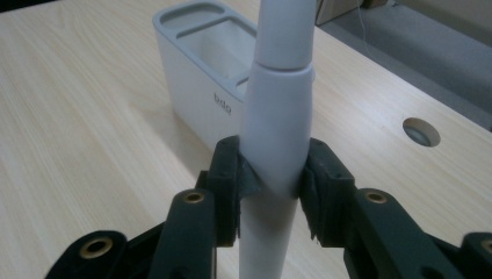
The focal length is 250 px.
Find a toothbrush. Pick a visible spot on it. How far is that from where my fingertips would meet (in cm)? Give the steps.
Where the fingertips would meet: pixel (265, 154), depth ≈ 11.2 cm
Toothbrush: pixel (277, 111), depth ≈ 7.6 cm
Forward = object depth - fingertip depth = 7.6 - 11.2 = -3.6 cm
Right of the fingertips ≈ 0.1 cm
Down from the fingertips ≈ -1.5 cm
Total distance = √(forward² + right² + down²) = √((-3.6)² + 0.1² + (-1.5)²) = 3.9 cm
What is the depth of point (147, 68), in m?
0.350
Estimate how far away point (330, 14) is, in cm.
176.6
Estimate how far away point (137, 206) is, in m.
0.238
